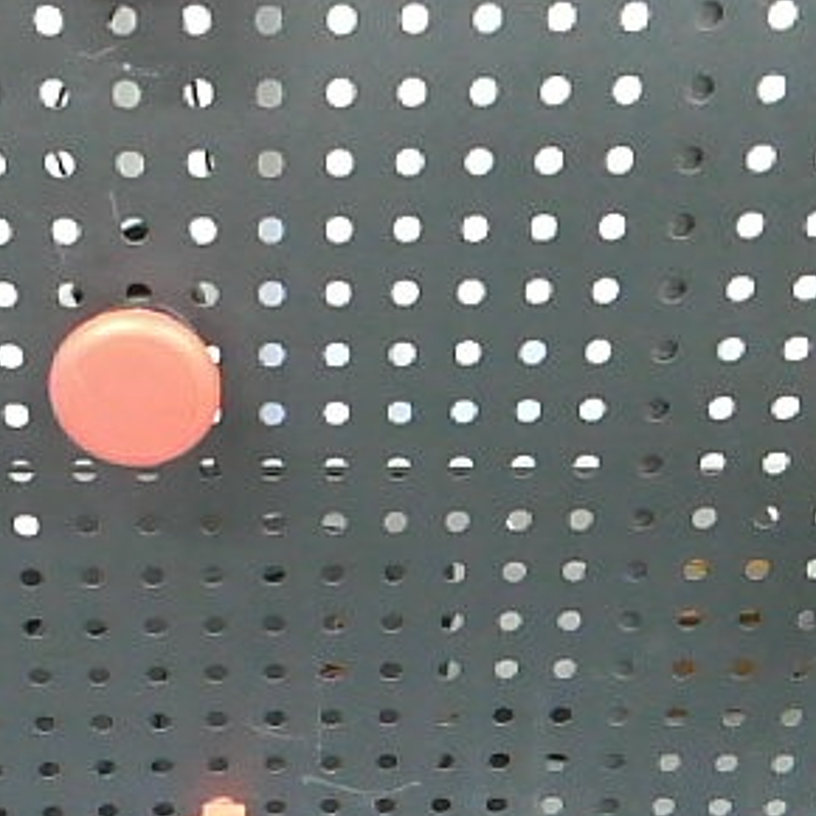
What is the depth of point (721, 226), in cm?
32.1
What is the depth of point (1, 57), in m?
0.30
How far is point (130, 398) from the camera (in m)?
0.31
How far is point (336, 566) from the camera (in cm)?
36.1
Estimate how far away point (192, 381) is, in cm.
31.2
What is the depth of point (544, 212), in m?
0.32
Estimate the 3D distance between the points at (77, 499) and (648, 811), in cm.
18.9
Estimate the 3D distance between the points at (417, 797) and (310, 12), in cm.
21.9
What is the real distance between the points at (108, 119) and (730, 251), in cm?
14.7
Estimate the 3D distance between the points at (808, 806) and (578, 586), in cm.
10.5
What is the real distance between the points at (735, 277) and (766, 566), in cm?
8.3
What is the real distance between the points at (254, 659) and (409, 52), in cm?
16.4
